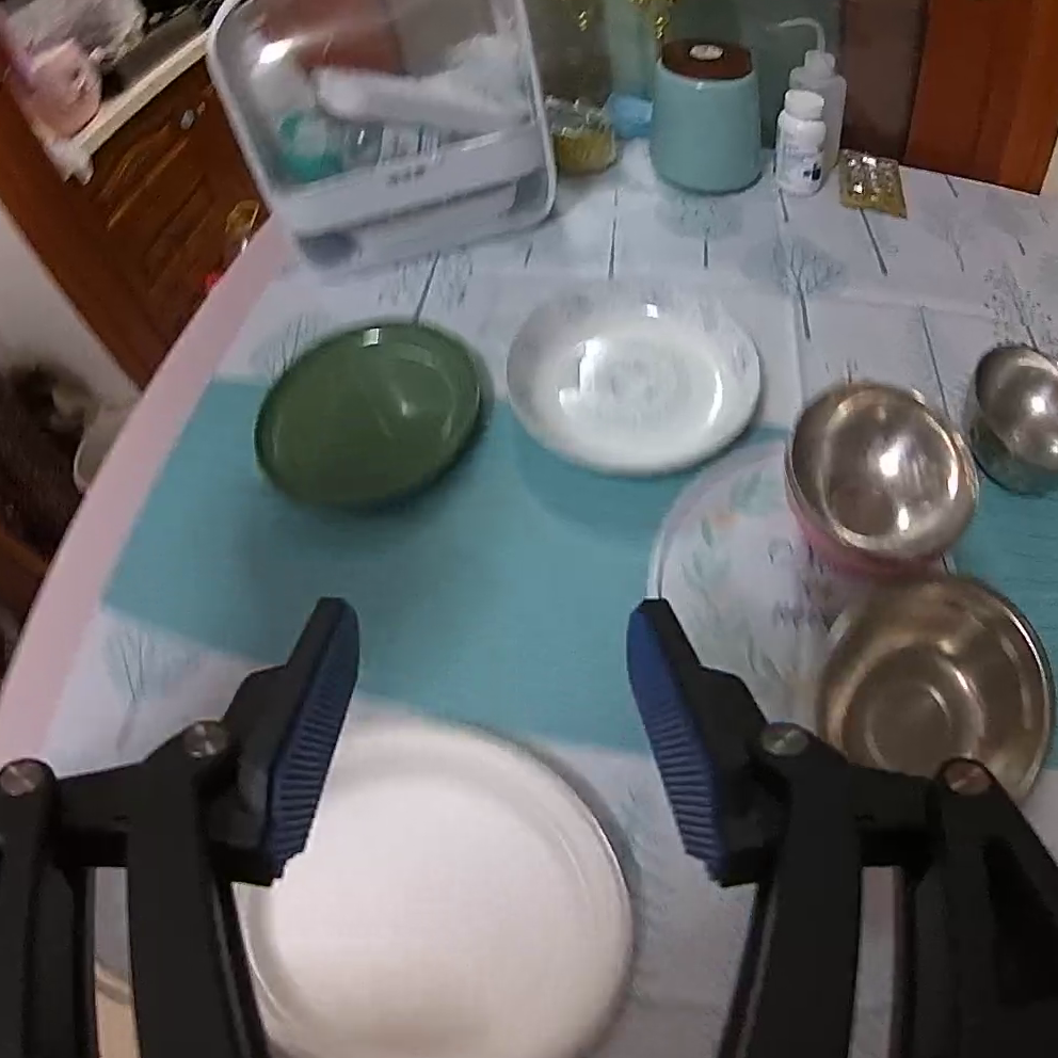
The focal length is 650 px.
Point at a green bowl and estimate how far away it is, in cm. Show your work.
Position in the image: (373, 430)
Opposite edges: (293, 500), (446, 333)
Apparent size = sqrt((446 - 293)**2 + (500 - 333)**2) = 226 px
Physical size ~ 17.0 cm
Depth = focal length * physical size / apparent size = 650 * 17.0 / 226 = 48.9 cm
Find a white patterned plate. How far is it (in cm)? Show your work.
Position in the image: (635, 387)
Opposite edges: (509, 353), (756, 411)
Apparent size = sqrt((756 - 509)**2 + (411 - 353)**2) = 254 px
Physical size ~ 17.8 cm
Depth = focal length * physical size / apparent size = 650 * 17.8 / 254 = 45.6 cm
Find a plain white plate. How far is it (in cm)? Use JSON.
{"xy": [437, 894], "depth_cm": 28.5}
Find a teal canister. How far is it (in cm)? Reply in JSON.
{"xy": [706, 121], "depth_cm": 51.4}
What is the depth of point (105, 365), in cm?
131.4
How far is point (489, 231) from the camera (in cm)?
57.7
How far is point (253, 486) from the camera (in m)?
0.467
